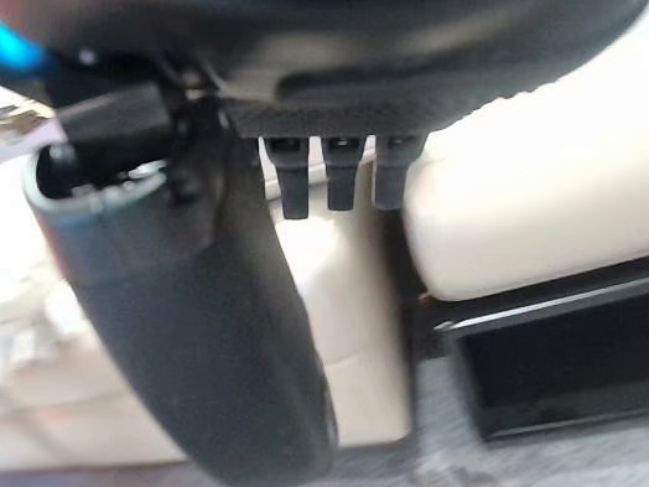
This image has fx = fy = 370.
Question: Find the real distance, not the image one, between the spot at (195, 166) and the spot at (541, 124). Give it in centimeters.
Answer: 42

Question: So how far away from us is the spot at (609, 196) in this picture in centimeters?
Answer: 34

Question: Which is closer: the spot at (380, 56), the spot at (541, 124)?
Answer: spot at (380, 56)

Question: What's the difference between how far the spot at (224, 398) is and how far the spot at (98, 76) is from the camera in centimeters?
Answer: 2

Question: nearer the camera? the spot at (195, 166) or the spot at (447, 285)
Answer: spot at (195, 166)

